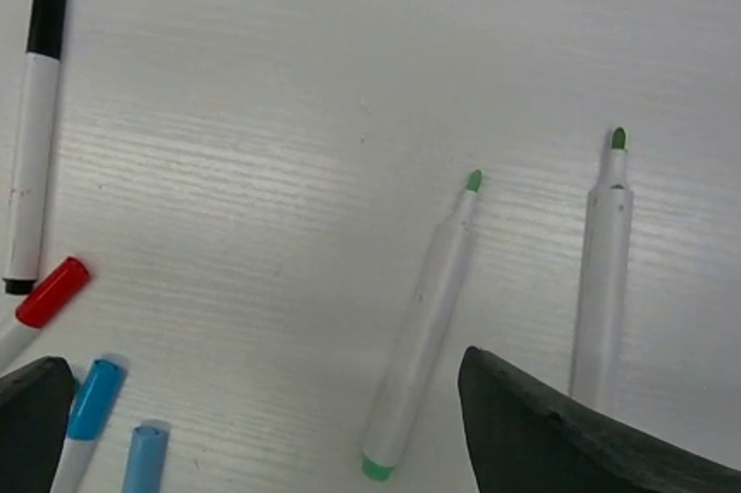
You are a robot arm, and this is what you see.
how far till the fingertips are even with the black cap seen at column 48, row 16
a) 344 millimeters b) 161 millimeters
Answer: b
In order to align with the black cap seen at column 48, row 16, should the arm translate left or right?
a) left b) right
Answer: a
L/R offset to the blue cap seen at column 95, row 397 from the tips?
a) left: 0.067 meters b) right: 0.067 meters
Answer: a
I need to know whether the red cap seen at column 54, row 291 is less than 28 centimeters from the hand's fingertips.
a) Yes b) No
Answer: a
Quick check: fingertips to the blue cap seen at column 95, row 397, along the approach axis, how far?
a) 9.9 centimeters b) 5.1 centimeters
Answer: b
